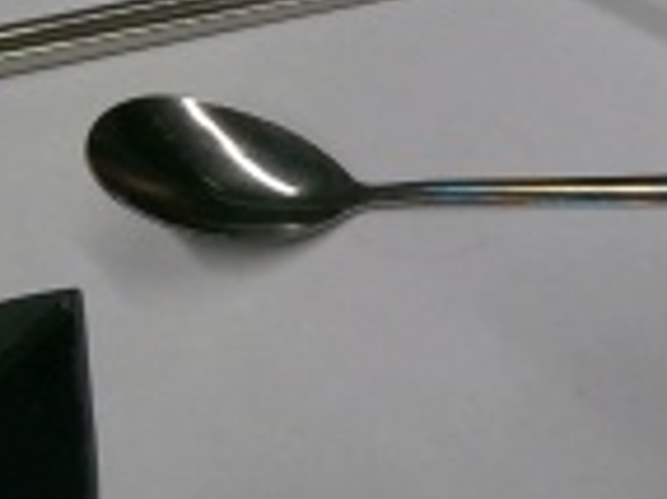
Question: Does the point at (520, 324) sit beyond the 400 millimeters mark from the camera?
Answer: nope

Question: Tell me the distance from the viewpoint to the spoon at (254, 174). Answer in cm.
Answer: 19.7 centimeters

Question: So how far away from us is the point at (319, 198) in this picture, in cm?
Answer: 19.7 centimeters

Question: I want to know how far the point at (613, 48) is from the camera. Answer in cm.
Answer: 21.3 centimeters

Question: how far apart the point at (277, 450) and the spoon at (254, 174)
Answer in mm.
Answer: 56 millimeters

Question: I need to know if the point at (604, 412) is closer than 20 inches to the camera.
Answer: yep

